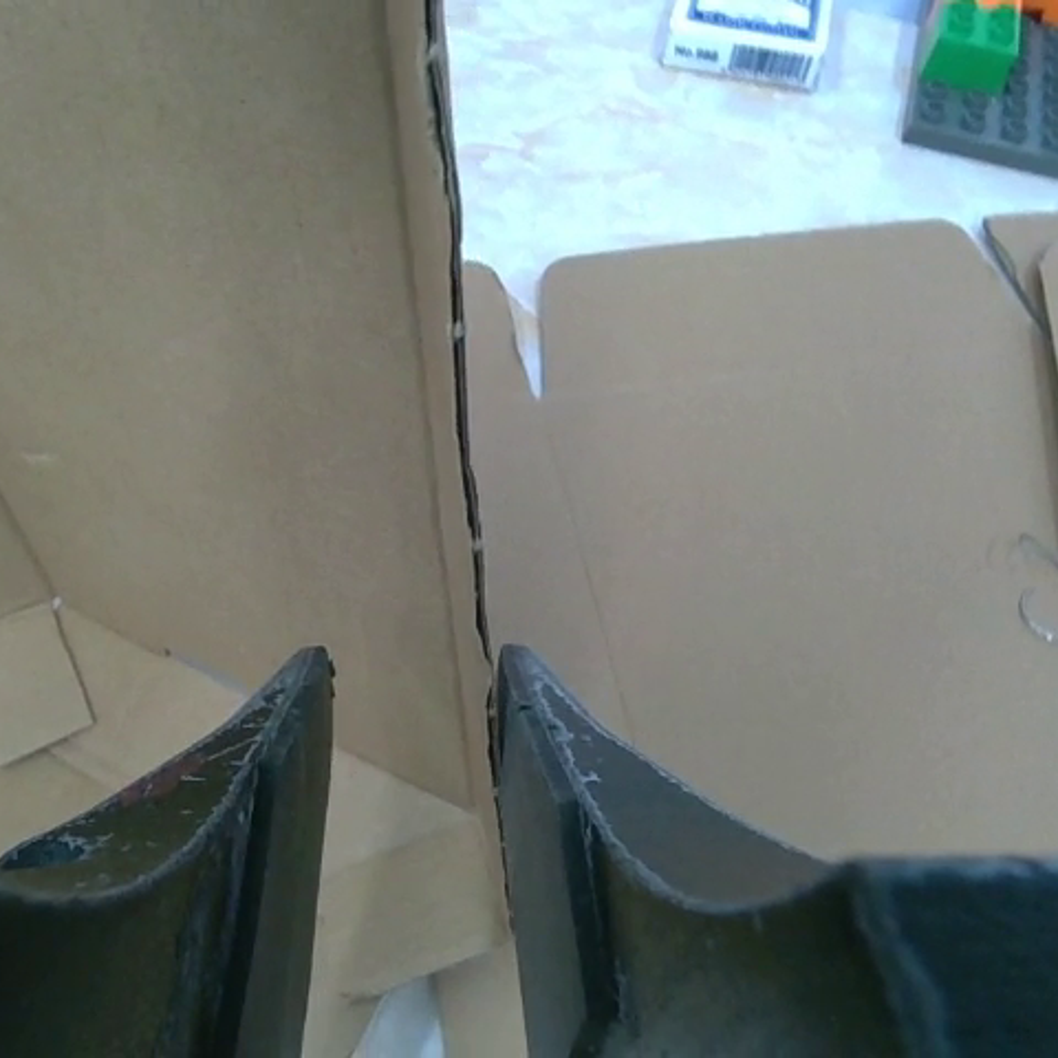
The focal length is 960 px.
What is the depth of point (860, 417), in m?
0.31
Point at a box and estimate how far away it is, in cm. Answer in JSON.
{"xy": [781, 49], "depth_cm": 39.7}
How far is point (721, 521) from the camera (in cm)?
28.6
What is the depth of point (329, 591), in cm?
18.5
